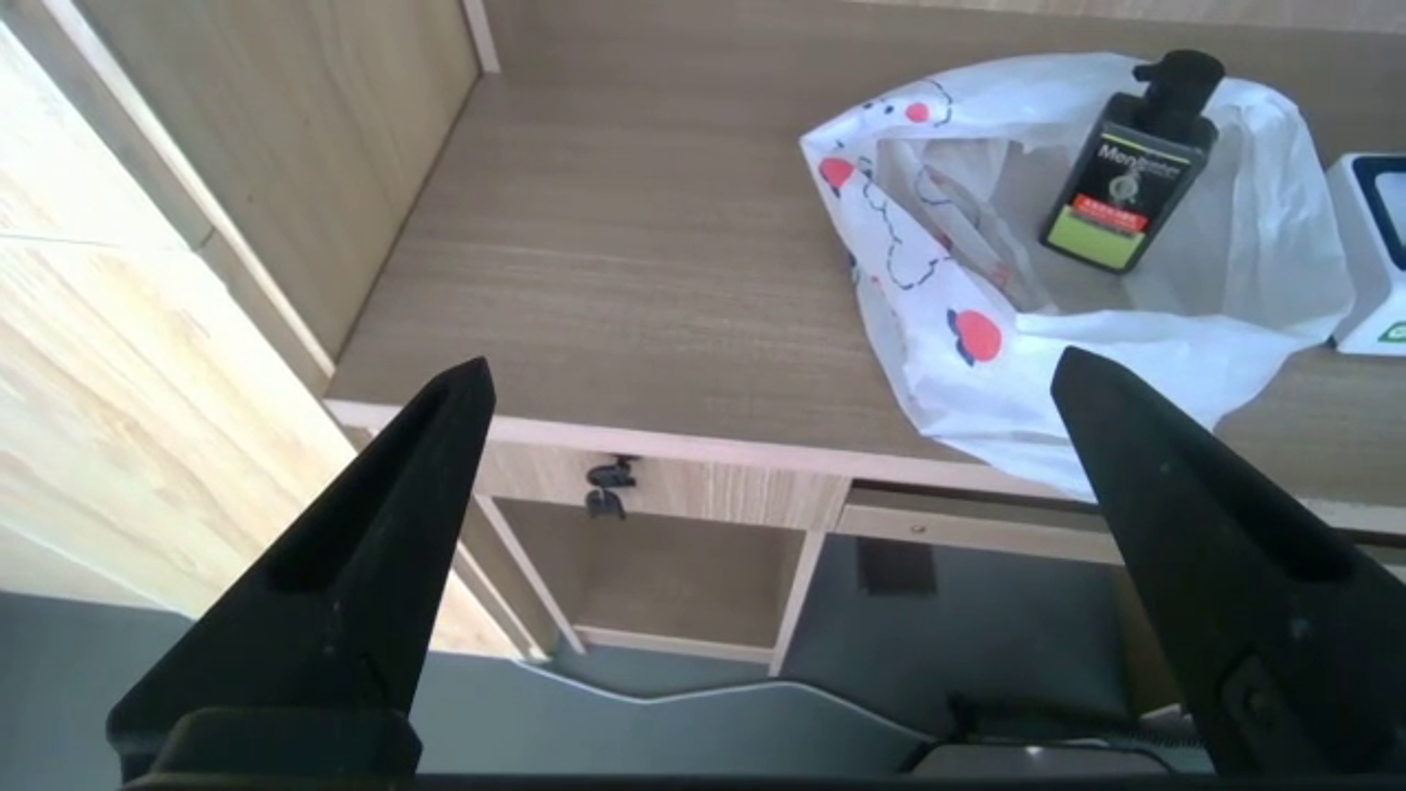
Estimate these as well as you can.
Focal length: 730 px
**Question:** If the photo were rotated a quarter turn counterclockwise, would the bag at 939,163 end up nearer the bottom or top?
A) bottom
B) top
**Answer:** B)

**Question:** For someone facing the lens head-on, which arm, right or left, would have to reach across their body to touch the bottle at 1150,143?
A) right
B) left
**Answer:** A)

**Question:** If a printed copy of the photo were rotated by 180 degrees once, where would the bottle at 1150,143 be, right or left?
A) left
B) right
**Answer:** A)

**Question:** Would you need to subtract from the bag at 939,163's x-coordinate to reach the centre's x?
A) yes
B) no
**Answer:** A)

